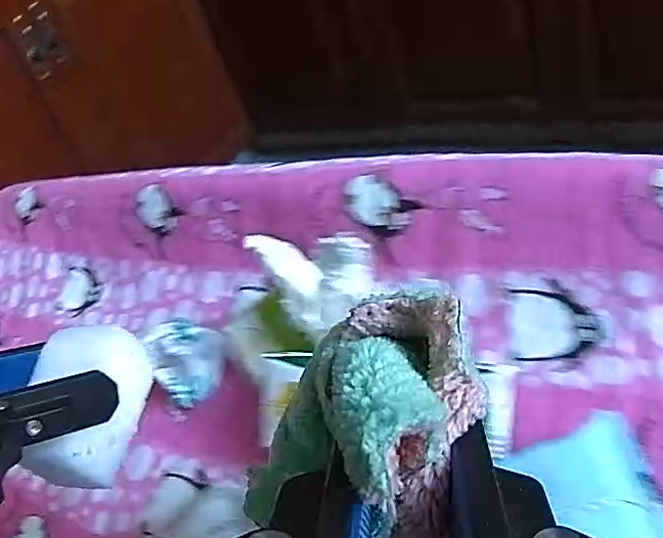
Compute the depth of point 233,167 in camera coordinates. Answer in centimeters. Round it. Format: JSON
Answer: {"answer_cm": 47}
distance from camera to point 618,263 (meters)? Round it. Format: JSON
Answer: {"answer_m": 0.32}
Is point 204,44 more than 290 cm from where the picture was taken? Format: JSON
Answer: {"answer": false}
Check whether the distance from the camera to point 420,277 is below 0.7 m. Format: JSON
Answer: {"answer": true}
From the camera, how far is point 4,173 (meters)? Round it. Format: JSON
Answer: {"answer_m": 1.00}
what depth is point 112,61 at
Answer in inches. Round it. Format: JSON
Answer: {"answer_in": 46}
